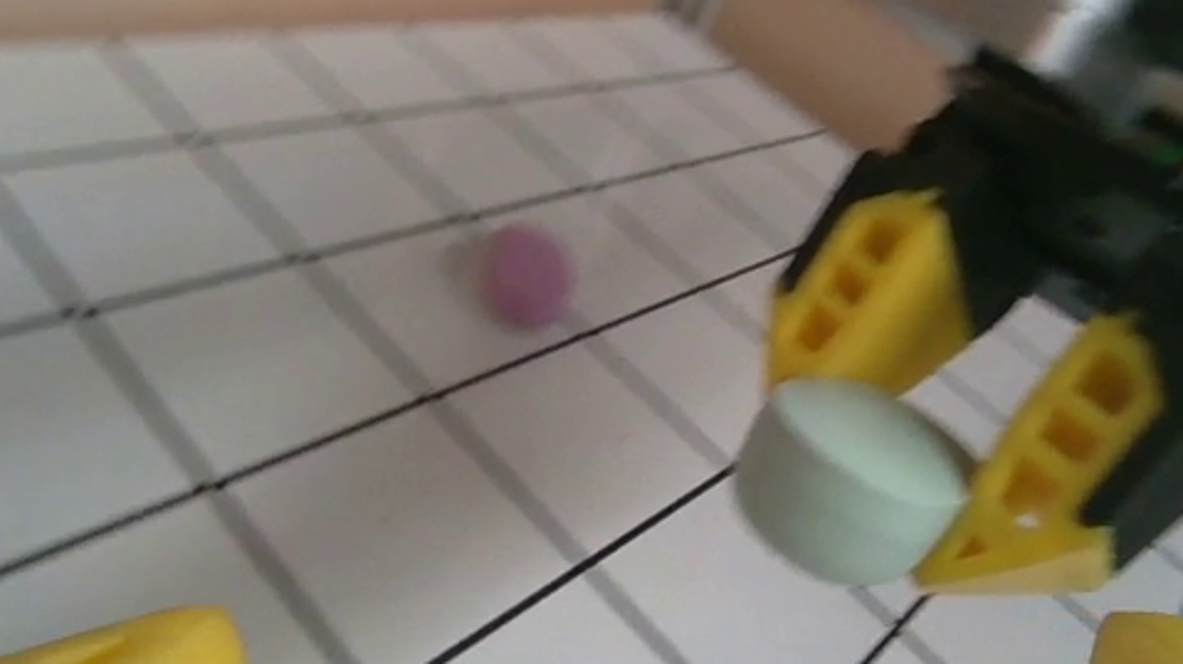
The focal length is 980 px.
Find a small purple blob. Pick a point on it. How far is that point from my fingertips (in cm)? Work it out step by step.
Where the fingertips would meet: at (666, 659), depth ≈ 9.4 cm
Small purple blob: at (524, 275), depth ≈ 47.4 cm
Forward = object depth - fingertip depth = 47.4 - 9.4 = 38.0 cm
Right of the fingertips ≈ -6.3 cm
Down from the fingertips ≈ -4.8 cm
Total distance = √(forward² + right² + down²) = √(38.0² + (-6.3)² + (-4.8)²) = 38.8 cm
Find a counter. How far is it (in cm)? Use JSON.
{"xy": [139, 423], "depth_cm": 35.6}
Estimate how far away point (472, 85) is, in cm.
65.3
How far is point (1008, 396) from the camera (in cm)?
60.2
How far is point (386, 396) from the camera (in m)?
0.41
